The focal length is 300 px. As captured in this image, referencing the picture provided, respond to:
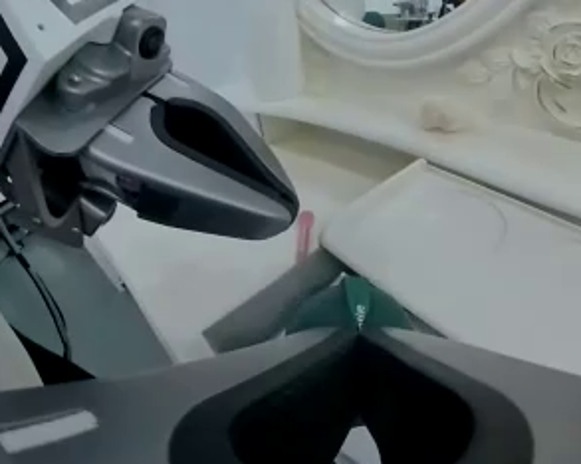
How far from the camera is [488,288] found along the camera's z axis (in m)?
0.167

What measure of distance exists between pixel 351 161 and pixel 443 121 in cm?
18.7

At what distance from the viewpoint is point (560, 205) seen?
0.184 m

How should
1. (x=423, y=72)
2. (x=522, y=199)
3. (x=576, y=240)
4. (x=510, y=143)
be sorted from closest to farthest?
1. (x=576, y=240)
2. (x=522, y=199)
3. (x=510, y=143)
4. (x=423, y=72)

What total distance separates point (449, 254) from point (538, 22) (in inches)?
10.66

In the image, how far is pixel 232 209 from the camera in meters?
0.145

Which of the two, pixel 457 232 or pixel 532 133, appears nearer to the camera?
pixel 457 232

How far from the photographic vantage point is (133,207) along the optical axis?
0.140 metres

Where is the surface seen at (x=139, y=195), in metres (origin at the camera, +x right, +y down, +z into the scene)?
(-0.068, -0.015, 0.133)

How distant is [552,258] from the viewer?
0.165 metres

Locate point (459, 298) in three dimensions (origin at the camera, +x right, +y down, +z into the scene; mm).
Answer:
(103, 45, 169)

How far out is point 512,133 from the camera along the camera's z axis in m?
0.266

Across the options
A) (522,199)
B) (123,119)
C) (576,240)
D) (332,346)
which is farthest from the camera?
(522,199)

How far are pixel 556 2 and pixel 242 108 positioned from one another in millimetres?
470

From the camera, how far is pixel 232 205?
0.472ft

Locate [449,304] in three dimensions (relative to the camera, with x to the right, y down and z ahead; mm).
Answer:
(95, 48, 168)

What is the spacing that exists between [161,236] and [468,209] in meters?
0.371

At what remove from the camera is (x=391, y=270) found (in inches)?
7.80

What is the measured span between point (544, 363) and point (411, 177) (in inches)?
7.48

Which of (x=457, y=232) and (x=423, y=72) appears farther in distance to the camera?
(x=423, y=72)

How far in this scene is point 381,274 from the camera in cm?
19.7

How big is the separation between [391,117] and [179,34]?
3.171 feet

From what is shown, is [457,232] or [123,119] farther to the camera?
[457,232]
